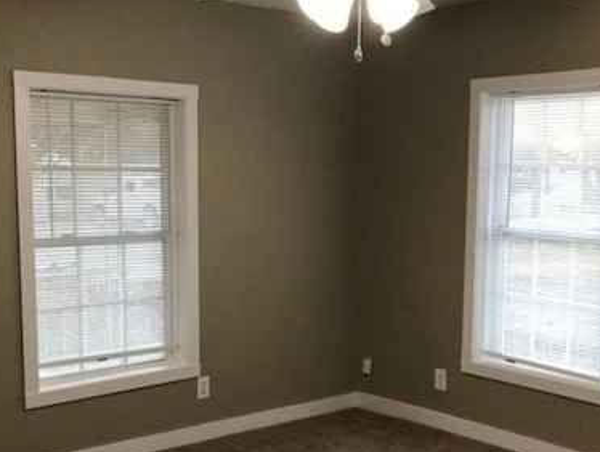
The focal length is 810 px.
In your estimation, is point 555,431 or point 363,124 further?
point 363,124

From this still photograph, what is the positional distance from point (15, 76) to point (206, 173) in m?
1.09

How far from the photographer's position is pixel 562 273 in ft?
13.4

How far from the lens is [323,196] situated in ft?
15.5

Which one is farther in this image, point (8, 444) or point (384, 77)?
point (384, 77)

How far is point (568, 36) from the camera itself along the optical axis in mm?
3939

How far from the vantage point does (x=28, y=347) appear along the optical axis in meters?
3.60

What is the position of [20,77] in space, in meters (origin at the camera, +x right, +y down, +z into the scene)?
(-1.23, -0.65, 3.52)

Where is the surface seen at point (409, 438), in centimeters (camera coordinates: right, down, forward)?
(59, 115, 437)

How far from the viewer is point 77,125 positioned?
3791mm

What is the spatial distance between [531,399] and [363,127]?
1.80 metres

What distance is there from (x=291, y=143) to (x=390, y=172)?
607mm

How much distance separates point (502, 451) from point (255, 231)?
1.73 meters

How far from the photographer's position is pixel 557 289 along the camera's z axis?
4.11 m

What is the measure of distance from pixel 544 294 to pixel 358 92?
159cm

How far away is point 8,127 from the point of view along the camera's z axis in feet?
11.5

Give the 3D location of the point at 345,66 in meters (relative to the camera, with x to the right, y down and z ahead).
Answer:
(0.26, -0.92, 4.80)

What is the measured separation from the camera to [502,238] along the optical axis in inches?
169

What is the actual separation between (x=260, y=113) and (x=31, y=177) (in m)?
1.35

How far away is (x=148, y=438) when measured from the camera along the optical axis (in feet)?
13.2
